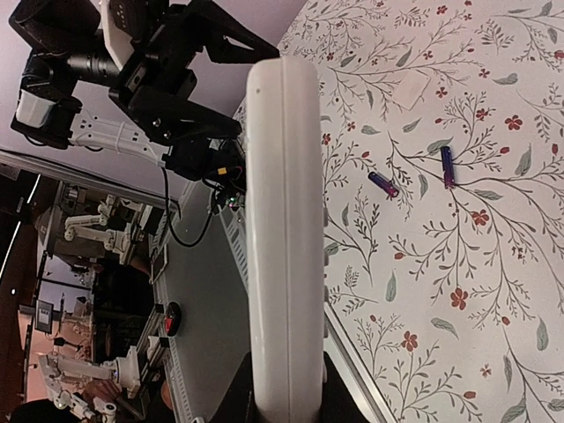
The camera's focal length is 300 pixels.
The remote at <284, 221> from the surface at <198, 89>, distance? 730 millimeters
In this picture, how far from the camera is the remote at <284, 221>? 59 millimeters
Which one is deeper in the image, the surface at <353, 25> or the surface at <232, 24>? the surface at <353, 25>
Measure how far the surface at <429, 37> and the surface at <232, 24> are from each other. 257 millimeters
Is the surface at <439, 343> or the surface at <429, 37> the nearer one? the surface at <439, 343>
